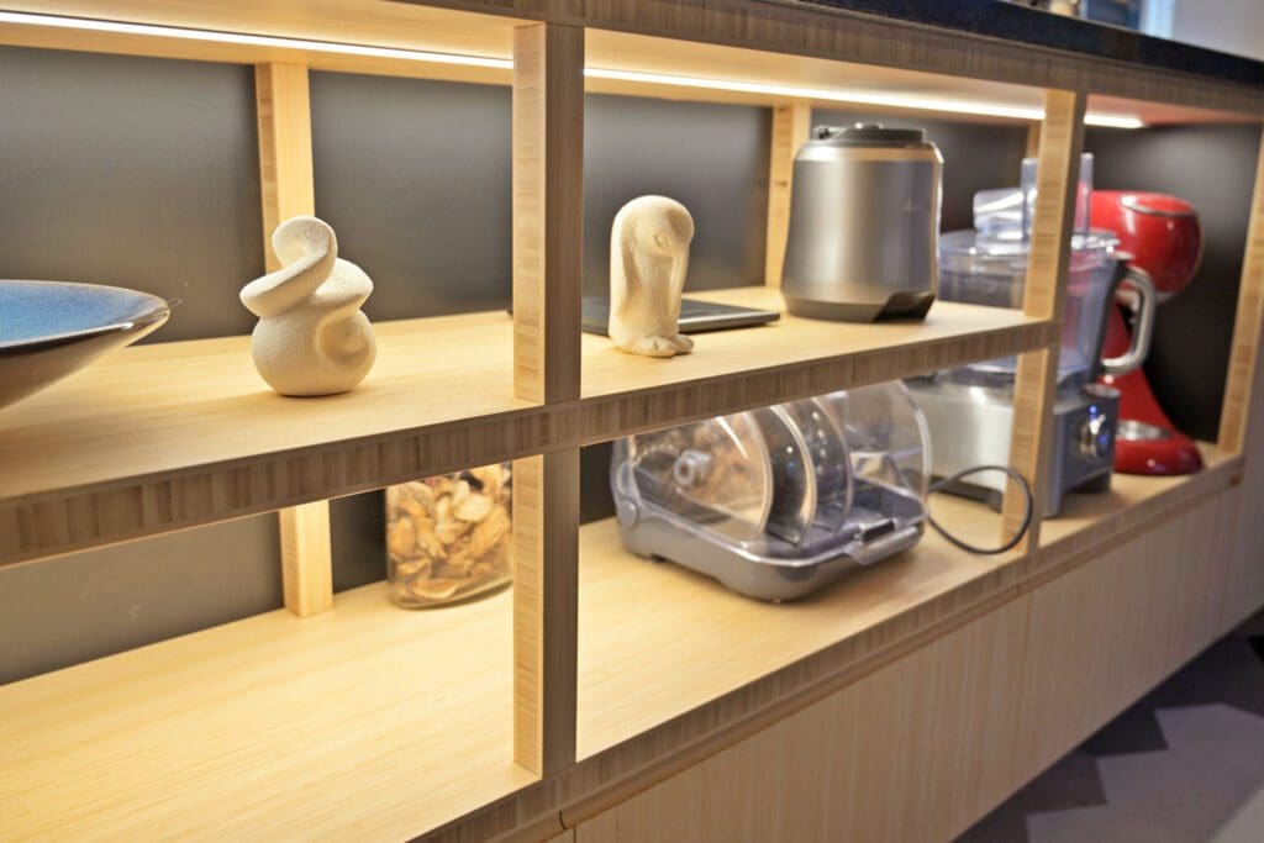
(1) From this vantage point, how far off is the stainless steel canister at 864,225? I need it in metres. A rough figure will do. Digits only.
Solution: 1.8
(2) Depth of the canister lid at 867,136 from the viewer? I need it in metres. A rough figure will do. Digits only.
Solution: 1.8
(3) Which is closer: the glass jar with dried mushroom at 449,537, the white ceramic sculpture at 310,315?
Solution: white ceramic sculpture
(4) Say which is more distant from the camera: the point at 1007,70 or the red stand mixer at 1170,274.
Solution: red stand mixer at 1170,274
